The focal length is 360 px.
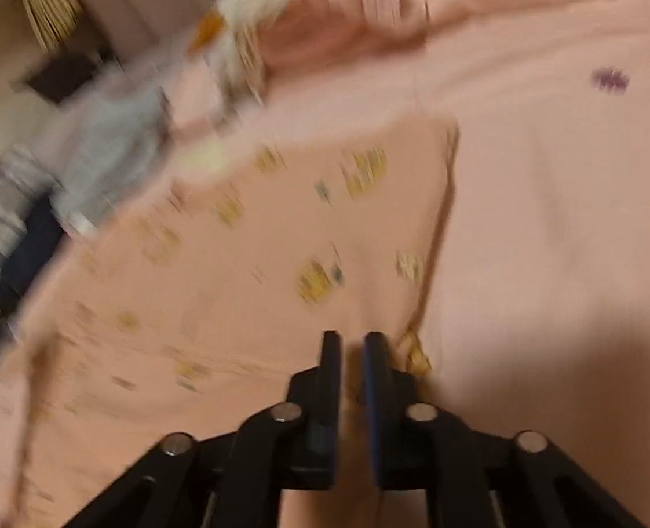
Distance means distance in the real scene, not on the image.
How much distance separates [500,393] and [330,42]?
13.06 inches

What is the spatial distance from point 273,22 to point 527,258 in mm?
311

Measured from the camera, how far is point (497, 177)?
137 millimetres

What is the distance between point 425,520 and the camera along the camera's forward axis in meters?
0.081

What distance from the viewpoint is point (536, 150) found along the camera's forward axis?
0.437 ft

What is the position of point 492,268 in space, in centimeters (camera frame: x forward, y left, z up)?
(11.7, -6.0, -0.2)

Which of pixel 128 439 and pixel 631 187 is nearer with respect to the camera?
pixel 631 187

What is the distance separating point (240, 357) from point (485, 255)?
0.373 ft

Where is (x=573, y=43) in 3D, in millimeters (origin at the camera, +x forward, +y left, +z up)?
(158, -161, 145)

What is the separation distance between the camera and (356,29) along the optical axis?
0.280m

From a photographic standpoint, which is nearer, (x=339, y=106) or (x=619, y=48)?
(x=619, y=48)

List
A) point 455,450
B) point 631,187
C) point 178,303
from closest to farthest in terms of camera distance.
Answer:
point 455,450, point 631,187, point 178,303

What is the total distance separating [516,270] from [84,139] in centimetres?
69.6

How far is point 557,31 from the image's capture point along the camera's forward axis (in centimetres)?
17.4

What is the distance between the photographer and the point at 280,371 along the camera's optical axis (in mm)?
142

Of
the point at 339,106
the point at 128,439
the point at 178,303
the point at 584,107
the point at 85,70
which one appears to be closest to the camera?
the point at 584,107

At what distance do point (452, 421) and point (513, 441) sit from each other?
1.6cm

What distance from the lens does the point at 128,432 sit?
16.4cm

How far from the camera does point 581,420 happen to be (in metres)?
0.074

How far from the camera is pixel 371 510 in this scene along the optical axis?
3.58 inches

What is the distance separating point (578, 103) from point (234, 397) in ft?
0.715

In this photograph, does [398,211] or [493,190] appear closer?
[493,190]

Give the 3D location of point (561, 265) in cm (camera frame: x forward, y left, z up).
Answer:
(10.2, -8.0, -0.1)
